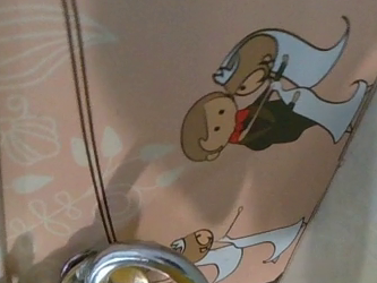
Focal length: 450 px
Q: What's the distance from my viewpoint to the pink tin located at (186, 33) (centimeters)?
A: In this image, the depth of the pink tin located at (186, 33) is roughly 6.3 centimeters.
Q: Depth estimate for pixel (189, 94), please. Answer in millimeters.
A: Pixel (189, 94) is at a depth of 70 millimeters.
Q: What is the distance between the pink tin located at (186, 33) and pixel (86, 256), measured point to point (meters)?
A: The real-world distance between the pink tin located at (186, 33) and pixel (86, 256) is approximately 0.044 meters.
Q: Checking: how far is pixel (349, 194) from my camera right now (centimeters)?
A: Relative to the camera, pixel (349, 194) sits at a depth of 9.7 centimeters.
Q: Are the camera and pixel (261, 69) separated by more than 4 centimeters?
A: yes
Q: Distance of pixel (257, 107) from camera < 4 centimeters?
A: no
